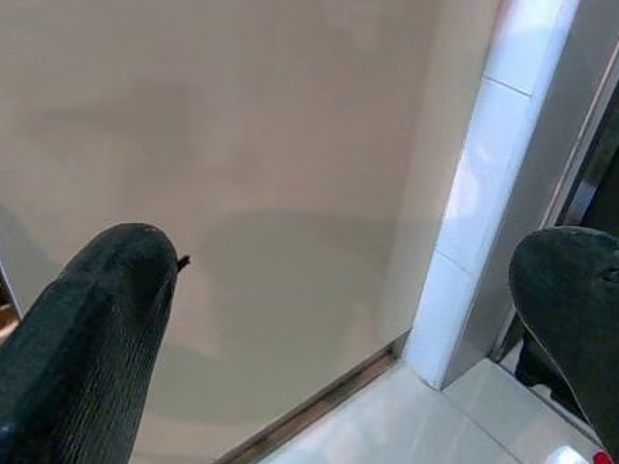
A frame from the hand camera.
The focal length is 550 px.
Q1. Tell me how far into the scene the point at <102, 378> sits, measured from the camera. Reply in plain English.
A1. That's 2.8 inches.

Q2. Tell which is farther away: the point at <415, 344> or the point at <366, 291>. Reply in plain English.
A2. My answer is the point at <415, 344>.

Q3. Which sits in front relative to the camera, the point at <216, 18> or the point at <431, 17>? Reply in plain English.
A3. The point at <216, 18> sits closer.

